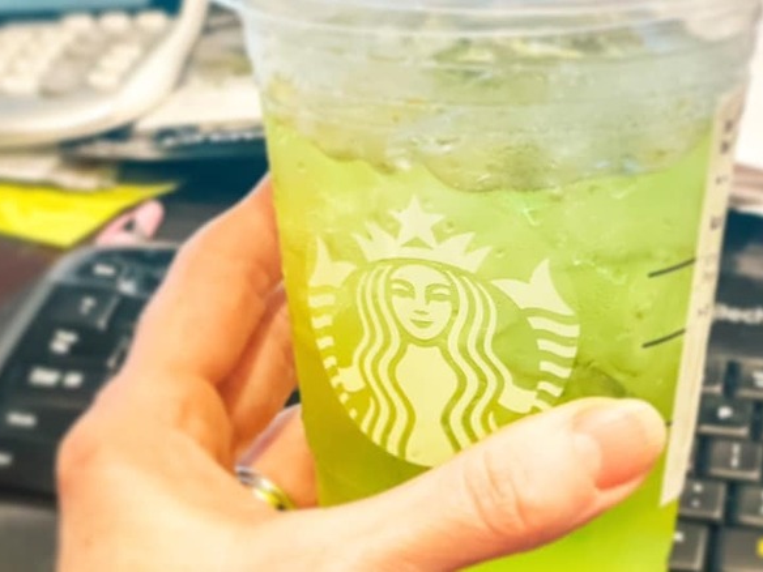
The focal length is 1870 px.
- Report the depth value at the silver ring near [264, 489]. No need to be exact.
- Around 35 cm
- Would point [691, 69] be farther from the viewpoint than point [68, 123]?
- No
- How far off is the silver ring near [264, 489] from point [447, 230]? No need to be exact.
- Around 10 cm
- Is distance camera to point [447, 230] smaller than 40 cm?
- Yes
